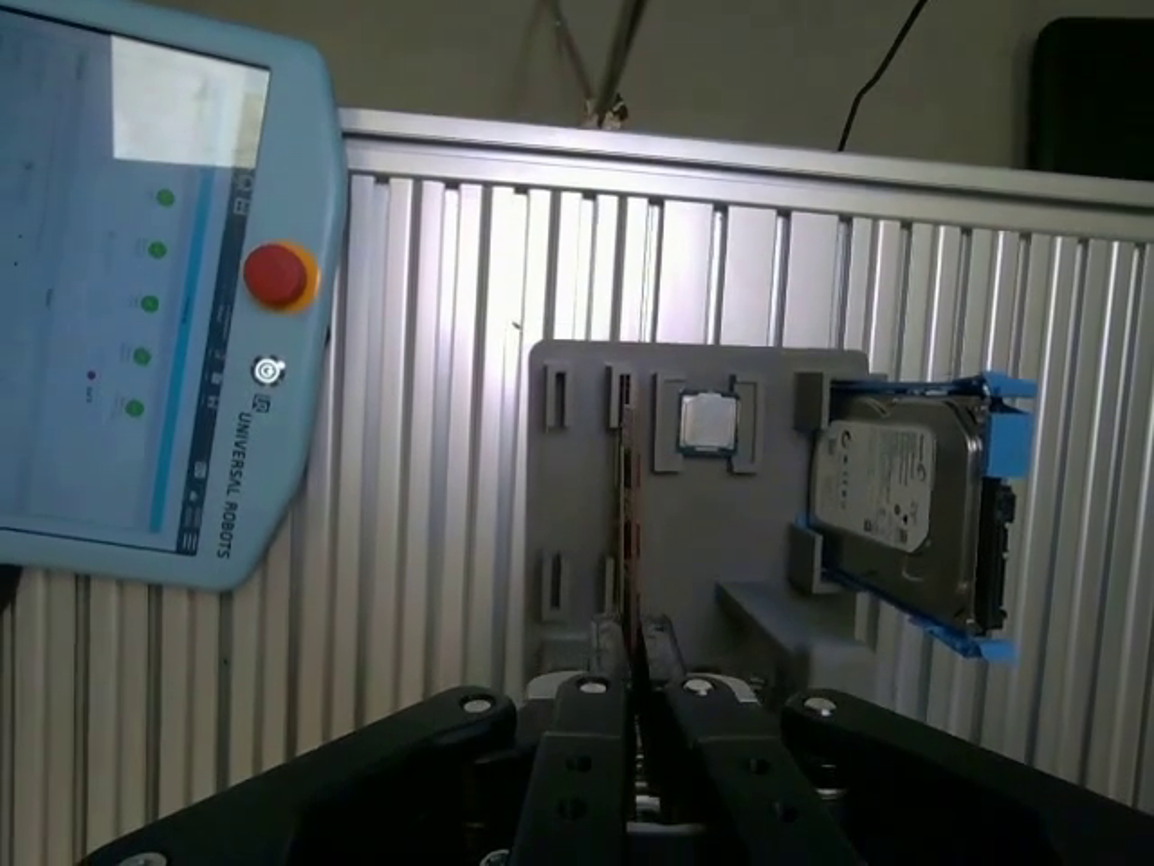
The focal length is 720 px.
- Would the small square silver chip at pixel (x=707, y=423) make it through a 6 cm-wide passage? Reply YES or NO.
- YES.
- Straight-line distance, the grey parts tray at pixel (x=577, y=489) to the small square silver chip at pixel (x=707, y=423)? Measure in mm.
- Roughly 85 mm.
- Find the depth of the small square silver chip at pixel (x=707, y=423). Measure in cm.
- Roughly 41.5 cm.
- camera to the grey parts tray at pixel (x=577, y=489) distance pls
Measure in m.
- Roughly 0.422 m.
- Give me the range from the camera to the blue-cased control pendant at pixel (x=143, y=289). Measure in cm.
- Roughly 37.0 cm.
